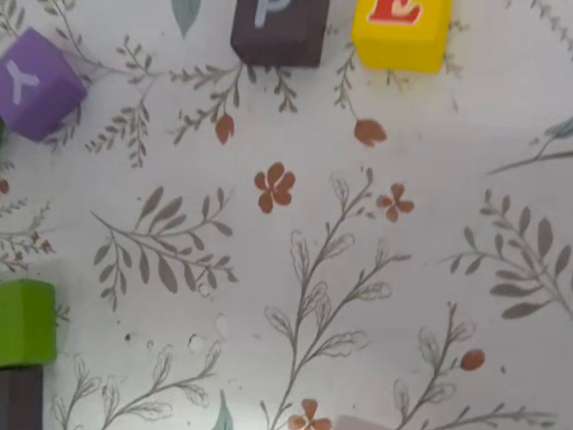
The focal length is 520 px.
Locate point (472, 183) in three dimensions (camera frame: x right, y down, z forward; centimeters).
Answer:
(6.4, -1.0, 17.4)

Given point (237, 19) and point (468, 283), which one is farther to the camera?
point (237, 19)

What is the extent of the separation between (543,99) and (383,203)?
2.45 inches

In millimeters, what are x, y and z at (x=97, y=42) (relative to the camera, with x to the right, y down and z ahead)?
(-78, -66, 246)

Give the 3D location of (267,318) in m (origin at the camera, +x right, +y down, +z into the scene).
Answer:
(-0.006, 0.035, 0.188)

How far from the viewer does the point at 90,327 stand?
21.2cm

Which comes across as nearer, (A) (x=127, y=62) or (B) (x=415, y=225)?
(B) (x=415, y=225)

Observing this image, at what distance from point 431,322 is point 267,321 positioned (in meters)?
0.06

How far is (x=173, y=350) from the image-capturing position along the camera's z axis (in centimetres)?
19.7

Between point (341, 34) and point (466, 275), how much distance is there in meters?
0.10

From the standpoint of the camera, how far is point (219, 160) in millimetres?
211

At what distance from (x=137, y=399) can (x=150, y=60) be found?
0.13 metres

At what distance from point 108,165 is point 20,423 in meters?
0.10

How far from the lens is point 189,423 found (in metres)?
0.19

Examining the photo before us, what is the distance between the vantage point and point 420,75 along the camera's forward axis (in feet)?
0.62

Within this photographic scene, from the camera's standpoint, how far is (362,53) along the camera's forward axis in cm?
18.9

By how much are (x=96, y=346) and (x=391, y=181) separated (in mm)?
127

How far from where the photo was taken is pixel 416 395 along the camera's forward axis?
0.533ft

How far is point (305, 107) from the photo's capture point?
8.02 inches

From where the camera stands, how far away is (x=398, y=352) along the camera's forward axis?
0.17 metres
